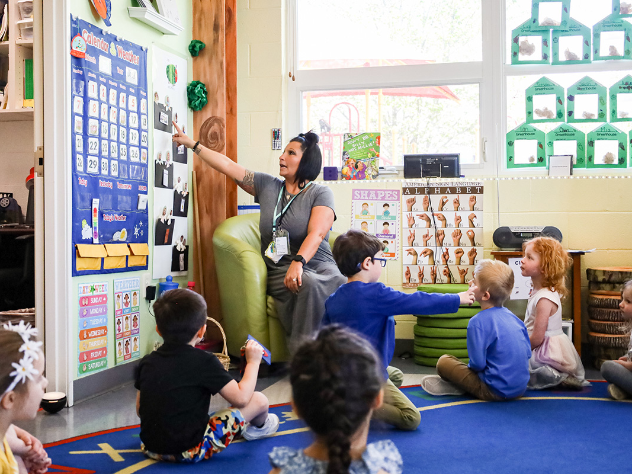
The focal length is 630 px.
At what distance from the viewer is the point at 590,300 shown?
361cm

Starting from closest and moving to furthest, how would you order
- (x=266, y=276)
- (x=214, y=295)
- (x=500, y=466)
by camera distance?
(x=500, y=466)
(x=266, y=276)
(x=214, y=295)

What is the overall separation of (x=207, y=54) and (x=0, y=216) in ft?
5.48

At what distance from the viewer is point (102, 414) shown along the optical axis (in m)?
2.65

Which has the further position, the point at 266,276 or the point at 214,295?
the point at 214,295

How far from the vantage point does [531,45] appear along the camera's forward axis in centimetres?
412

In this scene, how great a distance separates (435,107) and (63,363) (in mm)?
2839

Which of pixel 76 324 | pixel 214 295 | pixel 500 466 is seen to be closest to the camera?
pixel 500 466

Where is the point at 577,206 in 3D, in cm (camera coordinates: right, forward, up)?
(164, 390, 19)

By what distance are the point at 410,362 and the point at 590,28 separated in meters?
2.45

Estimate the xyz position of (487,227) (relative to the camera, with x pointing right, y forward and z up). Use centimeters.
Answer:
(110, 403, 6)

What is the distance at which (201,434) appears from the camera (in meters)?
2.00

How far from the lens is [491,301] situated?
9.11ft

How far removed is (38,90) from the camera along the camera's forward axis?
277 centimetres

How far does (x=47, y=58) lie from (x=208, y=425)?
175 centimetres

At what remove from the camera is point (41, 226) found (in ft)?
9.07

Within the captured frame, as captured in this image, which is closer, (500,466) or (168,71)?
(500,466)

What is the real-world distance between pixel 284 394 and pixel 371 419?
6.13 feet

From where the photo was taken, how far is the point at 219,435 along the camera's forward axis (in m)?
2.05

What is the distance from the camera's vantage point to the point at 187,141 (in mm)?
3556

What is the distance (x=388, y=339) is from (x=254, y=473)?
2.46 ft

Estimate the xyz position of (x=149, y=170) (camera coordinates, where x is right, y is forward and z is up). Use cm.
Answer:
(-90, 344, 36)

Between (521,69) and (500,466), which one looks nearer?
(500,466)
